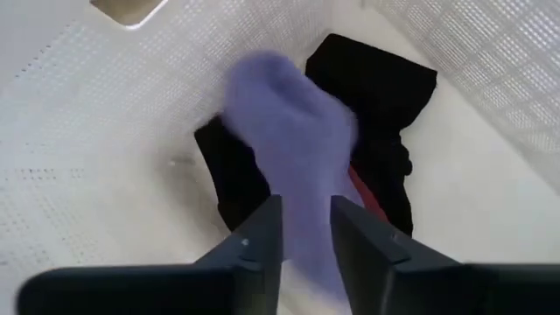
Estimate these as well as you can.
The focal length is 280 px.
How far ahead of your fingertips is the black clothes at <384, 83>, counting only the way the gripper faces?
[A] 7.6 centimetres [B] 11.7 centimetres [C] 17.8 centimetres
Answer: [C] 17.8 centimetres
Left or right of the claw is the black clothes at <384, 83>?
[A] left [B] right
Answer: [B] right
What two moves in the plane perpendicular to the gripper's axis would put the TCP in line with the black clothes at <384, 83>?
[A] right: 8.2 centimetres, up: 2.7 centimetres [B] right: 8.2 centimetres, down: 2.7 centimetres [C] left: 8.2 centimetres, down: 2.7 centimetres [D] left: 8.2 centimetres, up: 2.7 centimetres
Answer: [A] right: 8.2 centimetres, up: 2.7 centimetres
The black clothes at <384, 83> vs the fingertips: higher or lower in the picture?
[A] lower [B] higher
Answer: [B] higher
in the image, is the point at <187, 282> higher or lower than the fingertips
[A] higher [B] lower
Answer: [B] lower
